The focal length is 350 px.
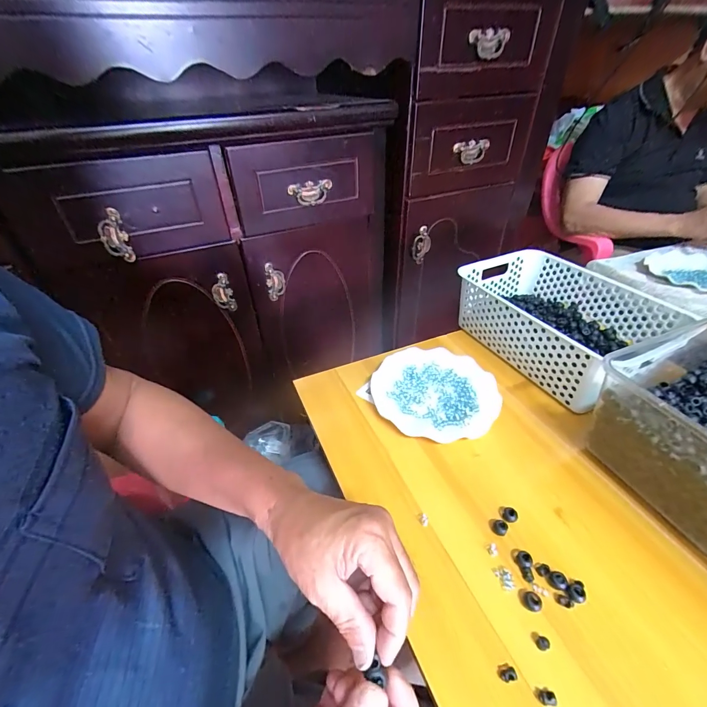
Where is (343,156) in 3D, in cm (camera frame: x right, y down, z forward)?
(-1.9, -37.8, 67.4)

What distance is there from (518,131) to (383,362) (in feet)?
2.012

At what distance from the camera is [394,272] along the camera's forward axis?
0.896 metres

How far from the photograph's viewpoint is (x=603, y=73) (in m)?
1.129

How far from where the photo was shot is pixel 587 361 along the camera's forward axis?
0.453 m

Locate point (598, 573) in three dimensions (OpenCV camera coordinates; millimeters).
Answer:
(245, 221, 352)

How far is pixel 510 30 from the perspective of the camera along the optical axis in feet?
2.089

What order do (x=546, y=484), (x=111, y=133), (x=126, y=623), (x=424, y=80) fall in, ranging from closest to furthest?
(x=126, y=623) → (x=546, y=484) → (x=111, y=133) → (x=424, y=80)

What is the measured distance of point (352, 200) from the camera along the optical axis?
28.79 inches

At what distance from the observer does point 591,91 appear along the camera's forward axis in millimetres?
1201

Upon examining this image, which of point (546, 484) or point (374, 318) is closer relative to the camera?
point (546, 484)

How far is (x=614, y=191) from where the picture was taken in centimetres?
100.1

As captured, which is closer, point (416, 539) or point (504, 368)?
point (416, 539)

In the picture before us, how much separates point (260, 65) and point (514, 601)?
0.737m

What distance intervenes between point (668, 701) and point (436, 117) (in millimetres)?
828

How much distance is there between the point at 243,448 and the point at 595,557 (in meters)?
0.376

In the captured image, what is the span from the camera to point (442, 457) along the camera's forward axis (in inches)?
17.89

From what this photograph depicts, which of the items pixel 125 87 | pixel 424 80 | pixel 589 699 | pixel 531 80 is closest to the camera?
pixel 589 699

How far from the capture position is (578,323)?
0.614m

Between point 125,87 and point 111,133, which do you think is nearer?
point 111,133

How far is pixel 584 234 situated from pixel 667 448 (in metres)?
0.856

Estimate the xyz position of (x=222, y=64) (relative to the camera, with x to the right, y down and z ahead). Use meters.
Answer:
(-0.188, -0.413, 0.502)

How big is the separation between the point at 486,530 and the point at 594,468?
180 mm
